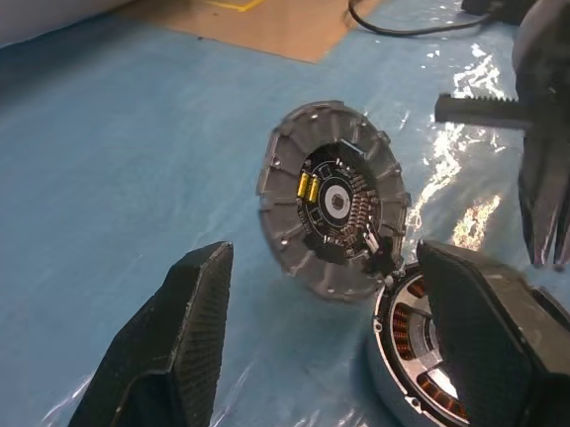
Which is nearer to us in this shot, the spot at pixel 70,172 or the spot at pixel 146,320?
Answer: the spot at pixel 146,320
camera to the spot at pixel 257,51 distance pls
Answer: about 18.4 in
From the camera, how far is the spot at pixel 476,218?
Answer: about 10.7 in
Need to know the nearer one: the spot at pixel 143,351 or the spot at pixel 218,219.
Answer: the spot at pixel 143,351
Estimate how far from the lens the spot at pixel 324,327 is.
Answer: about 8.4 in
